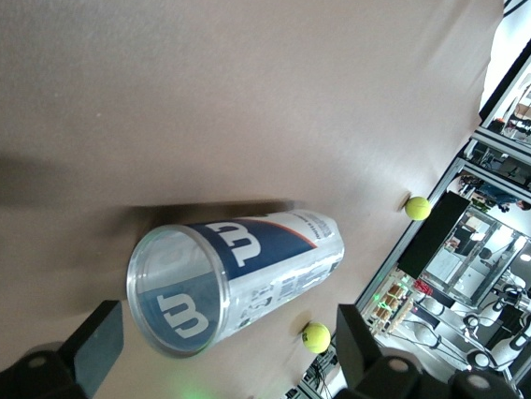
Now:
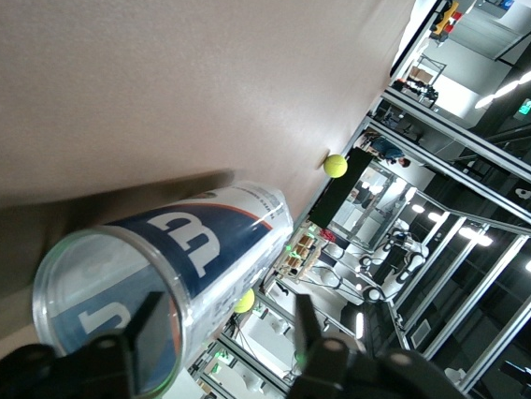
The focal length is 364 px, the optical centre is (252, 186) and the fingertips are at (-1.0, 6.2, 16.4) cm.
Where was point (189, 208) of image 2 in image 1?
[241, 221]
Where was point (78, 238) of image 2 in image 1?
[160, 232]
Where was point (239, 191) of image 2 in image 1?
[290, 215]
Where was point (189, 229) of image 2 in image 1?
[236, 233]
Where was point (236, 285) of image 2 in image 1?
[273, 284]
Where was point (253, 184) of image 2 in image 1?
[307, 212]
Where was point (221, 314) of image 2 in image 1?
[258, 302]
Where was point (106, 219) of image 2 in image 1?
[179, 223]
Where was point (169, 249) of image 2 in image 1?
[218, 244]
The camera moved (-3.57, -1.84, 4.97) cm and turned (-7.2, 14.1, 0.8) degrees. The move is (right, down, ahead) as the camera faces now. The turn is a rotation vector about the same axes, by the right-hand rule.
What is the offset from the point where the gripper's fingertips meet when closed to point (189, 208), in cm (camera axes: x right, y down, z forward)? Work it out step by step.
In image 1: (241, 221)
Lens distortion: small
With the camera's turn undone = (241, 221) rotated by (7.2, -14.1, -0.8) degrees = (149, 176)
Shift in x = 149 - 189 = -40 px
Pixels from centre = 149 - 252 = -103 px
Depth = (focal length * move right - pixels from centre * move ahead) / shift = (364 * (-3.57) - (-103) * 4.97) / (-40) = (-1299.48 - (-511.91)) / (-40) = -787.57 / (-40) = 19.7 cm
Right of the camera = (x - centre x) * depth / focal length = (189 - 252) * 19.7 / 364 = -3.4 cm
Down from the camera = (y - centre y) * depth / focal length = (208 - 186) * 19.7 / 364 = 1.2 cm
Offset = (right, down, depth) - fingertips = (-3.4, 1.2, 19.7) - (-1.0, 6.2, 16.4) = (-2.4, -5.0, 3.3) cm
Between the fingers? no
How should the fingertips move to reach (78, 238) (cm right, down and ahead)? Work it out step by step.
In image 1: (160, 232)
Lens distortion: small
With the camera's turn undone = (160, 232) rotated by (7.2, -14.1, -0.8) degrees = (58, 190)
Shift in y = 190 - 238 = -48 px
Pixels from centre = 190 - 186 = 4 px
Depth = (focal length * move down - pixels from centre * move ahead) / shift = (364 * (-1.84) - 4 * 4.97) / (-48) = (-669.76 - 19.88) / (-48) = -689.64 / (-48) = 14.4 cm
Right of the camera = (x - centre x) * depth / focal length = (78 - 252) * 14.4 / 364 = -6.9 cm
Down from the camera = (y - centre y) * depth / focal length = (238 - 186) * 14.4 / 364 = 2.1 cm
Offset = (right, down, depth) - fingertips = (-6.9, 2.1, 14.4) - (-1.0, 6.2, 16.4) = (-5.9, -4.1, -2.0) cm
Between the fingers? no
